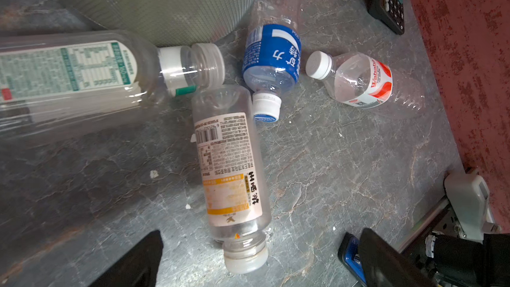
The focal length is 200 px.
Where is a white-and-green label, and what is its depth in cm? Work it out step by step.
Location: (48, 71)
Opposite edges: (52, 47), (58, 94)
Size in pixels = √((58 − 52)² + (94 − 47)²) = 47 px
Actual size ≈ 2.8 cm
Depth = focal length × actual size ÷ size in pixels = 200 × 2.8 ÷ 47 = 11.9 cm
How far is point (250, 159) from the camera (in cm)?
17.1
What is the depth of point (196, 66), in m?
0.178
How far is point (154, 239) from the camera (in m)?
0.088
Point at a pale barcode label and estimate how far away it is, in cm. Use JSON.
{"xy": [255, 36], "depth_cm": 21.1}
